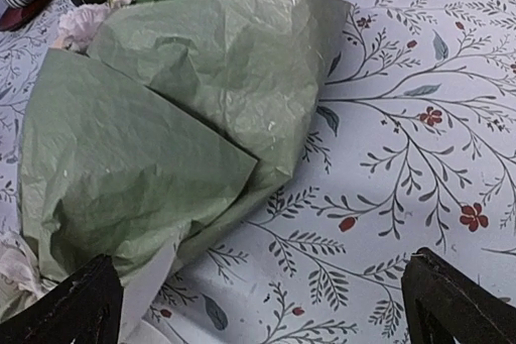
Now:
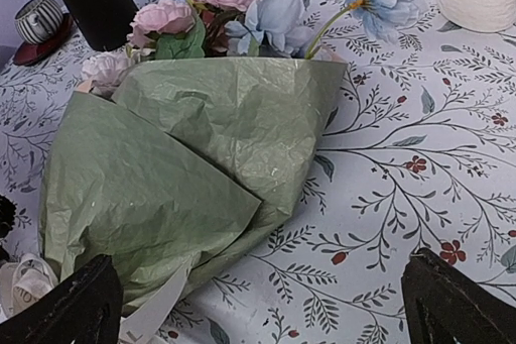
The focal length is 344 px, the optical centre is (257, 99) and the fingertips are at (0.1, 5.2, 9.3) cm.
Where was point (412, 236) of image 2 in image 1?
[429, 198]
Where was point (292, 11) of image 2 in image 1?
out of view
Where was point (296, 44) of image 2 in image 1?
out of view
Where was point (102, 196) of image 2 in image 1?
[75, 163]
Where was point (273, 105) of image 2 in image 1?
[267, 48]
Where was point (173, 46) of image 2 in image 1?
out of view
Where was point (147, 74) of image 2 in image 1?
[123, 20]
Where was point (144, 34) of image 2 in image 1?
out of view
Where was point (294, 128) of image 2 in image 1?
[293, 75]
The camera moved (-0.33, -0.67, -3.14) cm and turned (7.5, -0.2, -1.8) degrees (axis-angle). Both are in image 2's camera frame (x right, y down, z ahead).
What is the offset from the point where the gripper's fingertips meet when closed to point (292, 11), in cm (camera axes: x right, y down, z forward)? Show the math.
Match in image 1: out of view, so can't triangulate
Depth ≈ 25.0 cm
Right of the camera ≈ 2.6 cm
Down from the camera ≈ -6.6 cm
From the fingertips = (right, down, depth) − fingertips = (2.6, -6.6, 25.0) − (0.1, 5.2, 9.3) = (2.5, -11.8, 15.7) cm
Between the fingers? no
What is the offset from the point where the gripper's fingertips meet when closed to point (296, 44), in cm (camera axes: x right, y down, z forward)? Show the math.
Match in image 1: out of view, so can't triangulate
Depth ≈ 25.5 cm
Right of the camera = (x − centre x) × depth / focal length = (296 − 257) × 25.5 / 344 = 2.9 cm
Down from the camera = (y − centre y) × depth / focal length = (44 − 99) × 25.5 / 344 = -4.1 cm
From the fingertips = (right, down, depth) − fingertips = (2.9, -4.1, 25.5) − (0.1, 5.2, 9.3) = (2.8, -9.3, 16.2) cm
Between the fingers? no
